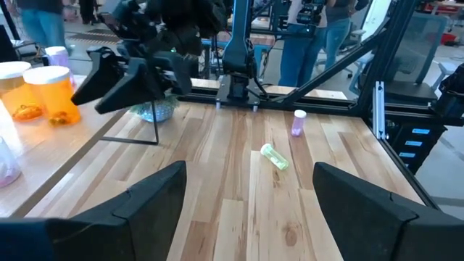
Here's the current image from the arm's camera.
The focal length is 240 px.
What is the fingertip distance to the yellow-green bottle at x=270, y=153, in centimeters? No need to be exact.
39
What is the fingertip distance to the orange bottle at x=47, y=78, in centimeters? No need to be exact.
30
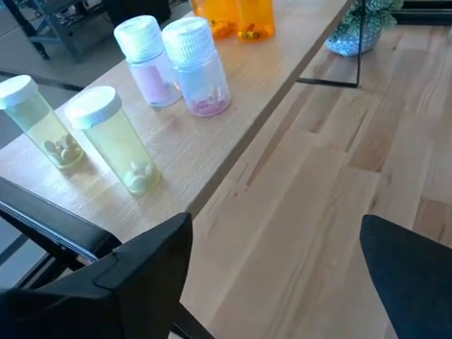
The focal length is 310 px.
What is the fingertip distance to the white cap at x=12, y=91, in centimeters? No need to be exact.
18
What is the fingertip distance to the orange bottle at x=258, y=27, in centimeters? No need to be exact.
25
